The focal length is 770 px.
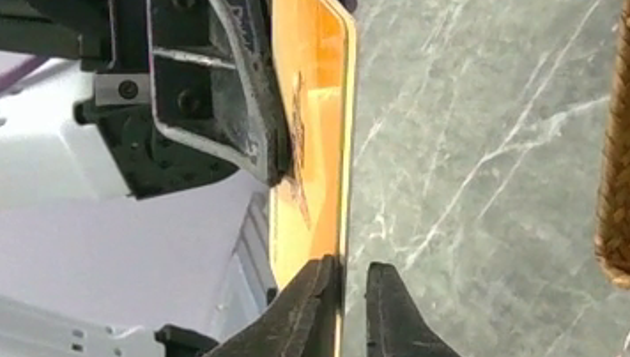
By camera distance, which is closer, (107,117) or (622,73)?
(622,73)

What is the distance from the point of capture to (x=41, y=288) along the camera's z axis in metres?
0.844

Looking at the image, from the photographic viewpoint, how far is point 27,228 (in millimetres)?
813

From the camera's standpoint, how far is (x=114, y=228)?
0.843 metres

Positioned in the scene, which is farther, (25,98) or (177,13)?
(25,98)

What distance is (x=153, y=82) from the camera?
23.4 centimetres

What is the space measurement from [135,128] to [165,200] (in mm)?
510

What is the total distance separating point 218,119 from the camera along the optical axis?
221mm

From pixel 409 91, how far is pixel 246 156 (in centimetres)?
40.7

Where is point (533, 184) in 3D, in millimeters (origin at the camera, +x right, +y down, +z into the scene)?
(123, 4, 423)

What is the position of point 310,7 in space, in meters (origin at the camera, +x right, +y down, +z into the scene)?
(-0.001, -0.033, 0.147)

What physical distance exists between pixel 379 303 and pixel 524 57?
0.365 m

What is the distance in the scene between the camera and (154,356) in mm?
556

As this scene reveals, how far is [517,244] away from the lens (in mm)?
427

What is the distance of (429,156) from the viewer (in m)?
0.536

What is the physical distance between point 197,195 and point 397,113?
0.333 m

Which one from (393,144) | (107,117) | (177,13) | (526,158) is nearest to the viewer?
(177,13)

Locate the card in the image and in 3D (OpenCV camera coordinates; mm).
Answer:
[310, 113], at (-1, -13, 154)
